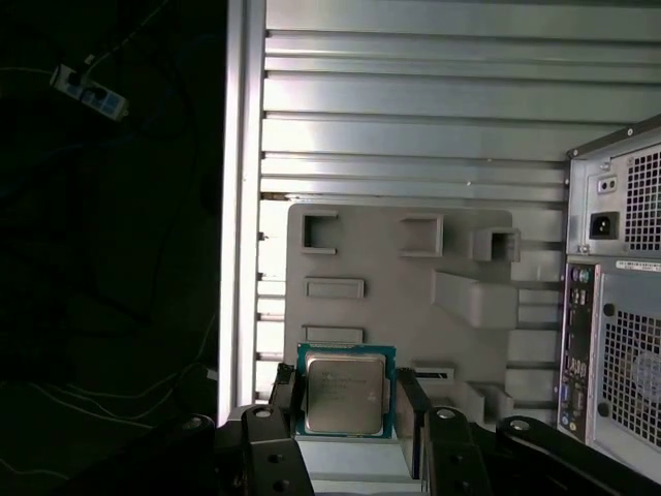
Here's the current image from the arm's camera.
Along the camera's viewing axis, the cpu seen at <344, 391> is 15.5cm out.
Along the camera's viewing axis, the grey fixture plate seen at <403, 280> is 39.6cm out.
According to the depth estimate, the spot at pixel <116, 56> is 123.6cm from the camera.
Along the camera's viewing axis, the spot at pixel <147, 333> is 126.0cm out.
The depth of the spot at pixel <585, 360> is 35.5cm.
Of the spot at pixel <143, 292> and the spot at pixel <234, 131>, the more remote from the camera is the spot at pixel <143, 292>.
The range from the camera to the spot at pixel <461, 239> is 39.6cm.
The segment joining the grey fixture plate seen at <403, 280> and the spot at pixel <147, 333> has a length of 109.3cm.
